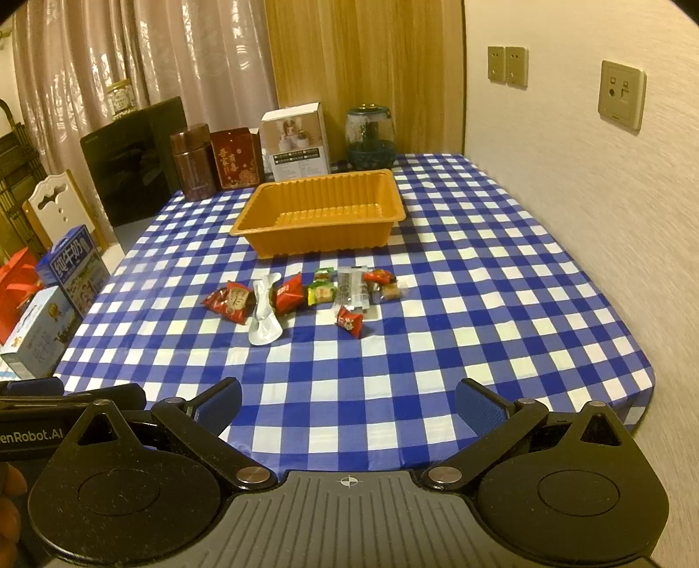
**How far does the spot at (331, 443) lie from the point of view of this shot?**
28.5 centimetres

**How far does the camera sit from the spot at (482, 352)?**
34.6 centimetres

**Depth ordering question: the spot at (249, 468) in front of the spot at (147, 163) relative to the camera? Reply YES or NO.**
YES

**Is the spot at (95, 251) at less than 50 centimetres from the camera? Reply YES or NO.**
NO

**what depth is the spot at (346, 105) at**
75.0 centimetres

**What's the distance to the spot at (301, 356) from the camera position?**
37.0 centimetres

